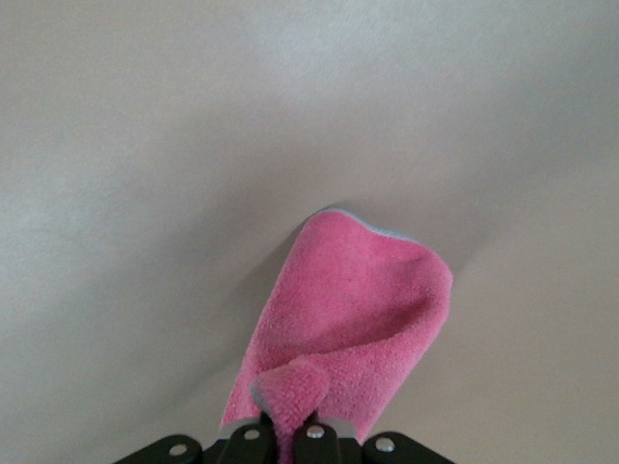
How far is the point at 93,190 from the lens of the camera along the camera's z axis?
27.7 centimetres

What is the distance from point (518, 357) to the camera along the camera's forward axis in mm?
317

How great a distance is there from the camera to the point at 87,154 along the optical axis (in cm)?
26.9

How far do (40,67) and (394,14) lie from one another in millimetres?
209

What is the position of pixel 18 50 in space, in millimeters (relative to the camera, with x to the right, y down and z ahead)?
(-169, -105, 250)

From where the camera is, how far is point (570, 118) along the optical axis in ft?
0.854

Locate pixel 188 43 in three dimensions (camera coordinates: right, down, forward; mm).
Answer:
(-70, -109, 248)

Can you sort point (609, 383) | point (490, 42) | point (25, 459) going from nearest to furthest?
point (490, 42), point (609, 383), point (25, 459)

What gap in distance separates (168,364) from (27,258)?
12.3 cm

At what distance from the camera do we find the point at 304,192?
0.276 meters

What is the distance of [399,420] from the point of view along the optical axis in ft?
1.096

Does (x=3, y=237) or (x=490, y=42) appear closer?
(x=490, y=42)

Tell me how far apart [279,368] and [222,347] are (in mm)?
186

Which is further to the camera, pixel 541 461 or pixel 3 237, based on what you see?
pixel 541 461

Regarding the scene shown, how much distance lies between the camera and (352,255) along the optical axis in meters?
0.244

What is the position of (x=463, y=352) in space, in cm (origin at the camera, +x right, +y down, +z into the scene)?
(11.8, 9.3, 31.5)

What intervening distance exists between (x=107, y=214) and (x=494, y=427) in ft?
1.124

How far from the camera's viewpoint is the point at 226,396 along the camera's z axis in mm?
328

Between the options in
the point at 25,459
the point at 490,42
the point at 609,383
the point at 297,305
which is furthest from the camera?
the point at 25,459

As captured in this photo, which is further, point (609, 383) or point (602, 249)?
point (609, 383)

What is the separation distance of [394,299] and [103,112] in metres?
0.207

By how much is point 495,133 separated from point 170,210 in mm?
216

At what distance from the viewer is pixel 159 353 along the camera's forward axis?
317 mm
